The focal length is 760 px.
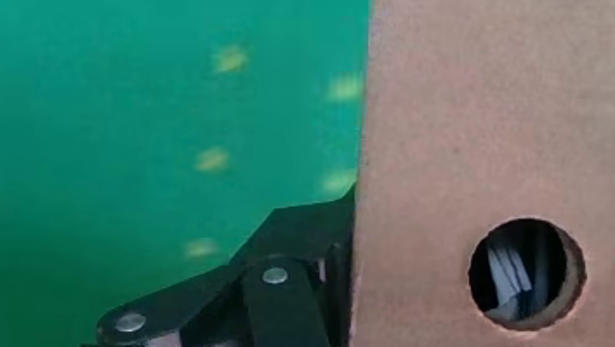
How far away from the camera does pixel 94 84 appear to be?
1.569 ft

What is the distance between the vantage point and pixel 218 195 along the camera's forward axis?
47.3 cm

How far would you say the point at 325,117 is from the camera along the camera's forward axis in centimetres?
47.3

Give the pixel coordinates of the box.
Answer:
[518,85]

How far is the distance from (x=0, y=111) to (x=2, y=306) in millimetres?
113

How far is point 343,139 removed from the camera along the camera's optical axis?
47.2cm

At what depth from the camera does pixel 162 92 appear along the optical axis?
477 millimetres

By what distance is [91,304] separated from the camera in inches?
18.54

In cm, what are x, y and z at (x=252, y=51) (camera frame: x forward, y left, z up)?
(47.7, 3.1, 7.5)

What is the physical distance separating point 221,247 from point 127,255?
5.4 centimetres

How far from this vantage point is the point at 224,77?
1.563 ft

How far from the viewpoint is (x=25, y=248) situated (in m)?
0.474

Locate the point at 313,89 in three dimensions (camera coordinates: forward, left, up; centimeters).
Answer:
(47.4, -0.6, 5.2)
